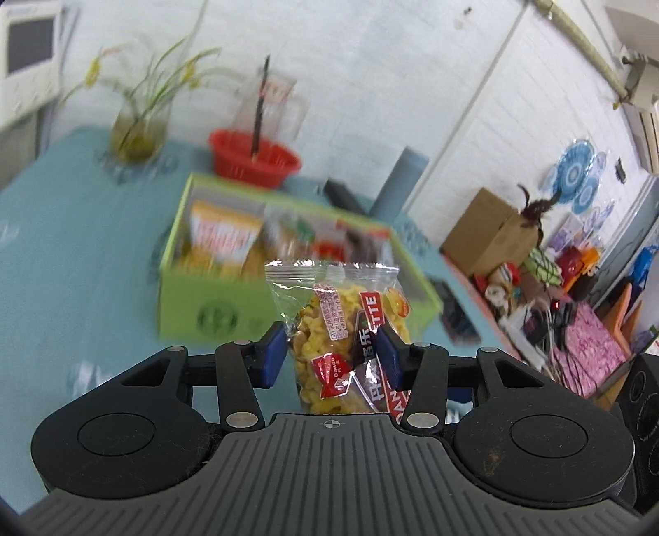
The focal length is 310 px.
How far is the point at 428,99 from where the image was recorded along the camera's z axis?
657 mm

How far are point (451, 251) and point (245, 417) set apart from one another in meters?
0.981

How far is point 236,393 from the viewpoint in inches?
2.77

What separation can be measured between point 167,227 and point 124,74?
0.396 m

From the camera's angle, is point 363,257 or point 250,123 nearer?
point 363,257

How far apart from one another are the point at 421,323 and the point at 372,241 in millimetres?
110

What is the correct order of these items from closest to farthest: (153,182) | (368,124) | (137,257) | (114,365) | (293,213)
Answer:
(114,365) < (137,257) < (293,213) < (153,182) < (368,124)

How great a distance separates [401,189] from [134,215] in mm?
496

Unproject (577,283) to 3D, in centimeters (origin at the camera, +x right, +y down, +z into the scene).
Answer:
(147.9, 15.4, 145.0)

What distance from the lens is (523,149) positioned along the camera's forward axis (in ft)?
2.703

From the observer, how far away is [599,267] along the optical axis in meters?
1.416

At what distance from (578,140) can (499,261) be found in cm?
63.3

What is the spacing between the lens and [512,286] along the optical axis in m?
0.837

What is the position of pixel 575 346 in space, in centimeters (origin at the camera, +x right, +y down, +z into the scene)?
(101.2, 37.3, 96.6)

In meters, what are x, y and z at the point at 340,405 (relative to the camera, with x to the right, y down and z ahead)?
(0.002, 0.068, 0.131)

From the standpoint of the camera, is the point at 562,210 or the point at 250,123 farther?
the point at 562,210

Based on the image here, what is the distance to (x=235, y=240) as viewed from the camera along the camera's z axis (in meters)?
0.260

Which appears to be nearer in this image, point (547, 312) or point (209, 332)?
point (209, 332)

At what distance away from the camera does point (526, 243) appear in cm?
86.7

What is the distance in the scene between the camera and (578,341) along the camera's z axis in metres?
1.030

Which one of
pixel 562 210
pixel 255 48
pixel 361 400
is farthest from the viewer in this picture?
pixel 562 210

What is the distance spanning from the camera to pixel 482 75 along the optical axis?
63.5cm

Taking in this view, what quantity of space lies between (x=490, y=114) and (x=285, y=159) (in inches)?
23.02
